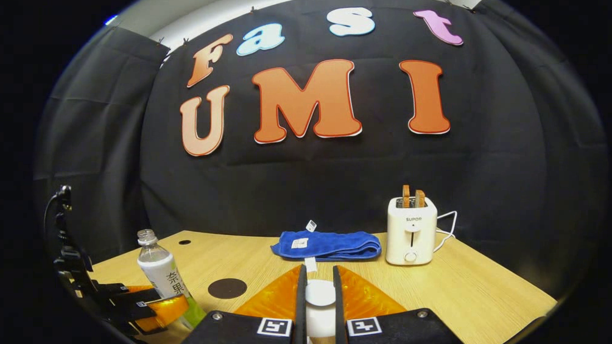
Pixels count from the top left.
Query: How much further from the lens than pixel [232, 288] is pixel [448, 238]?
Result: About 9.5 centimetres.
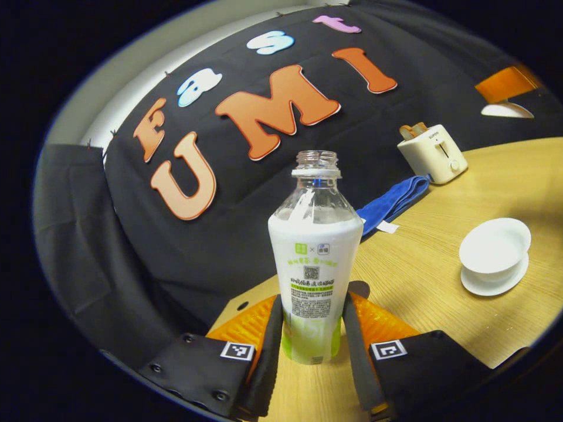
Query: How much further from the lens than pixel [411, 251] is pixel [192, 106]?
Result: About 24.8 centimetres.
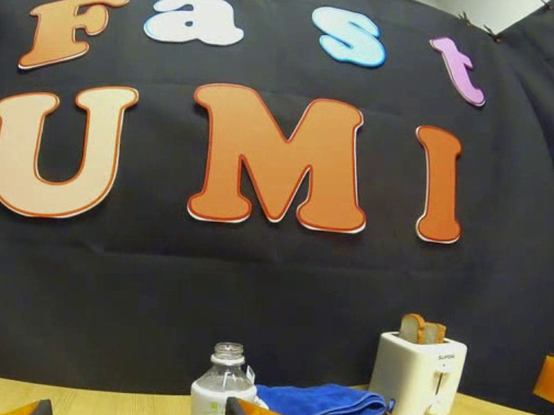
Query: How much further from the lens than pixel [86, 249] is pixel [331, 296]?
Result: About 13.0 centimetres.
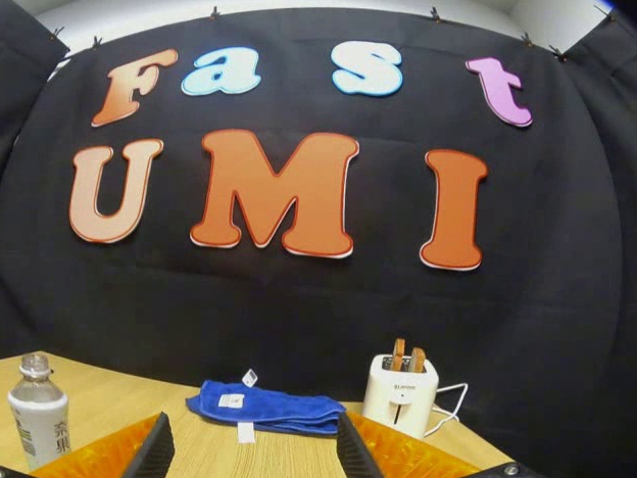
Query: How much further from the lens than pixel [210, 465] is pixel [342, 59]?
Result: About 46.8 centimetres.
